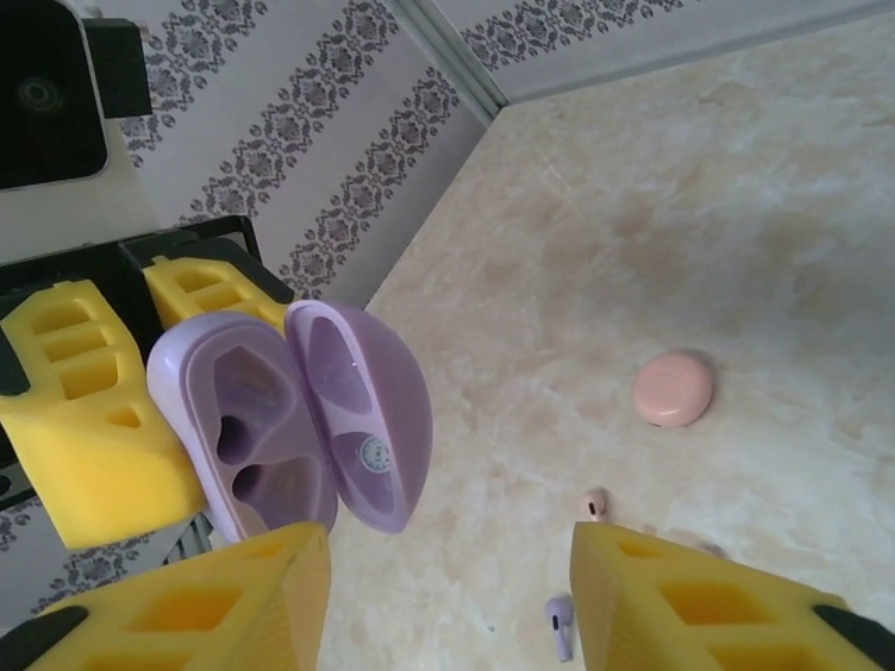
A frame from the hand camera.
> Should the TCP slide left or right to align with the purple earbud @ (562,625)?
right
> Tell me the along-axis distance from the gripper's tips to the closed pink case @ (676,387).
22.1 centimeters
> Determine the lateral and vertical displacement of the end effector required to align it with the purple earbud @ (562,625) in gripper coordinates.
right 6.7 centimeters, down 21.4 centimeters
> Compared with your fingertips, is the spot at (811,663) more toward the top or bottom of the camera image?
bottom
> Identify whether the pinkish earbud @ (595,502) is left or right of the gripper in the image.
right
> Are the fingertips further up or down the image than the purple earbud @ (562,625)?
up
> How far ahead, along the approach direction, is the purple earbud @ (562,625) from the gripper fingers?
14.5 centimeters
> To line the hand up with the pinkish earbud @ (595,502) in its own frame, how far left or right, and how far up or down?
right 9.1 centimeters, down 16.6 centimeters
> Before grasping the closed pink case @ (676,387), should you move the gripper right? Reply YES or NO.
YES
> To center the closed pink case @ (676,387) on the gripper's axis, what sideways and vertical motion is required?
right 14.0 centimeters, down 9.9 centimeters
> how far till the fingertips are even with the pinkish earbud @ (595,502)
19.4 centimeters
